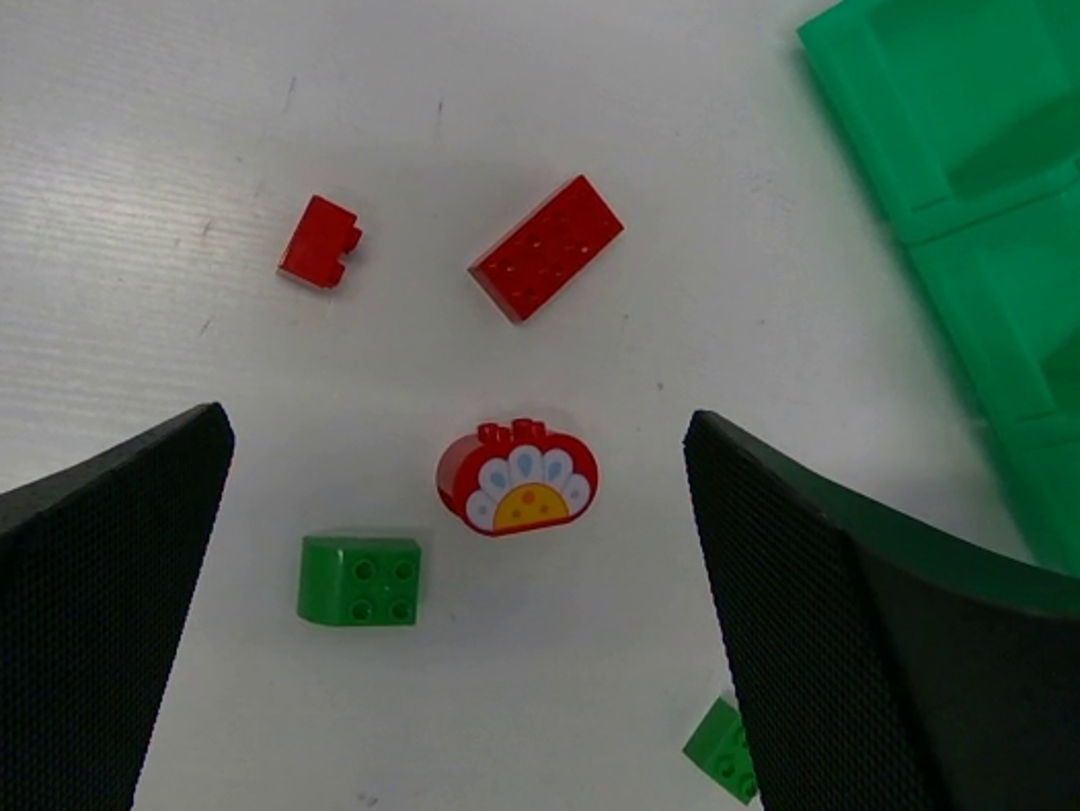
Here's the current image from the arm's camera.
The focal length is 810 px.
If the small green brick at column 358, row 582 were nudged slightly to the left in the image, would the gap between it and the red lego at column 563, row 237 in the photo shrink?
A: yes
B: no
B
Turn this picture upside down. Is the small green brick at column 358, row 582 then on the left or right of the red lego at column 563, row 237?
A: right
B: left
A
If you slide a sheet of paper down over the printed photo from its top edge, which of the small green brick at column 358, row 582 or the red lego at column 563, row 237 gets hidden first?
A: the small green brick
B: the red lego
B
